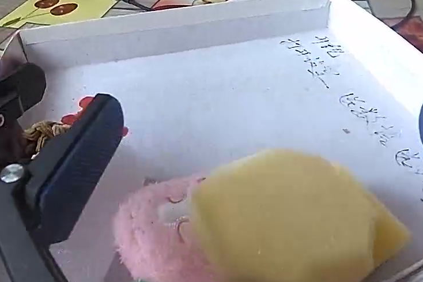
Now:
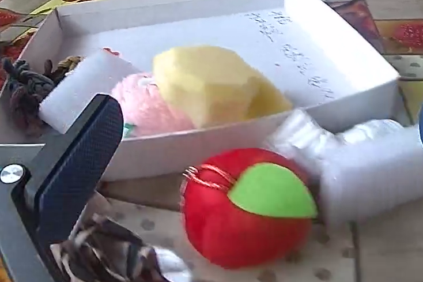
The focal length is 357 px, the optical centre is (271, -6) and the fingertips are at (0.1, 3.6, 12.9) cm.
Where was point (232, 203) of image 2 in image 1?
out of view
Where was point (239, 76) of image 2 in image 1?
[353, 227]
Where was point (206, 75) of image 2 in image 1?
[300, 242]
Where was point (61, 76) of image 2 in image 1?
[30, 152]
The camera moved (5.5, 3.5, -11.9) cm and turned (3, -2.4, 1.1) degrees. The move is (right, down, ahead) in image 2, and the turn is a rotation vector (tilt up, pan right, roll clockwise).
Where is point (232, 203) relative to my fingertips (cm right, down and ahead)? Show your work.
Same point in image 1: out of view, so can't triangulate
Estimated depth ≈ 13.9 cm
Right of the camera ≈ -1.7 cm
Down from the camera ≈ 9.3 cm
Offset = (right, down, depth) - fingertips = (-1.7, 9.3, 13.9) - (0.1, 3.6, 12.9) = (-1.8, 5.7, 1.0) cm
Between the fingers? no
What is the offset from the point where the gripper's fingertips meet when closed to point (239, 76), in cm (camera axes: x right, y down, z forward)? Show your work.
Same point in image 1: (353, 227)
Lens distortion: too large to triangulate
Estimated depth ≈ 21.7 cm
Right of the camera = (x - centre x) * depth / focal length = (239 - 271) * 21.7 / 357 = -1.9 cm
Down from the camera = (y - centre y) * depth / focal length = (76 - (-6)) * 21.7 / 357 = 5.0 cm
Offset = (right, down, depth) - fingertips = (-1.9, 5.0, 21.7) - (0.1, 3.6, 12.9) = (-2.0, 1.4, 8.8) cm
Between the fingers? no
